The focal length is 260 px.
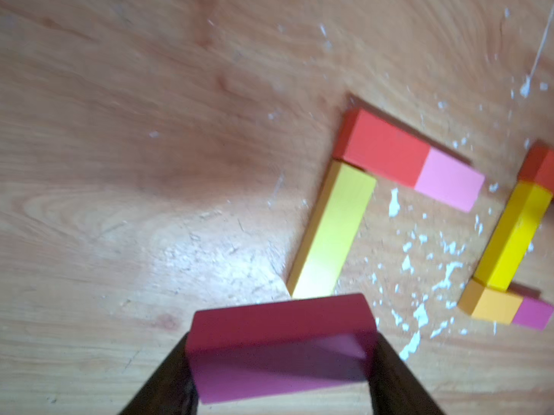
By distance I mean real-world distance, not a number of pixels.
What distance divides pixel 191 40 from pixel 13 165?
0.101 m

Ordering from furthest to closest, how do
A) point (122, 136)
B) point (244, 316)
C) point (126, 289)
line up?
point (126, 289), point (122, 136), point (244, 316)

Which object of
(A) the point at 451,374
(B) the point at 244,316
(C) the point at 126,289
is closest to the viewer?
(B) the point at 244,316

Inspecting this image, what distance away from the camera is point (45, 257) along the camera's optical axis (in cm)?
13.7

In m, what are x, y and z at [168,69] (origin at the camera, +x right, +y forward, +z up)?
(-0.054, 0.129, 0.066)

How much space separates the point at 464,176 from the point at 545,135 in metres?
0.109

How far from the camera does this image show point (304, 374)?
0.275 ft

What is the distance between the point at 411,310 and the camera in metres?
0.224

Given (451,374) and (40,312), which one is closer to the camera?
(40,312)

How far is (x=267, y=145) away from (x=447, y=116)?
0.136 m

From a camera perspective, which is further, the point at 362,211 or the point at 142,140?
the point at 362,211

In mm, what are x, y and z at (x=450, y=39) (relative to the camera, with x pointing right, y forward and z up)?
(117, 167, 107)

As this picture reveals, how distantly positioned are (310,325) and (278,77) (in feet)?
0.402

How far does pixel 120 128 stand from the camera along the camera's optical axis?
0.429 feet

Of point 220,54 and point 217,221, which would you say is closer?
point 220,54

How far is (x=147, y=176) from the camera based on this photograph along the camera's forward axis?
14.0cm

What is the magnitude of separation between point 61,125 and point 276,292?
15.0cm

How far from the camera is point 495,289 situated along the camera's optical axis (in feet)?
0.744

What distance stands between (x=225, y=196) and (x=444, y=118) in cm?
16.5

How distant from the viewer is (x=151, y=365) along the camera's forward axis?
6.69 inches

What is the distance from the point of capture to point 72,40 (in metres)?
0.117

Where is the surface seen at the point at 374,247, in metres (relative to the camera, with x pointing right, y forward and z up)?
(0.075, 0.195, -0.029)

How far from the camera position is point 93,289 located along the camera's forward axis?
0.148 meters
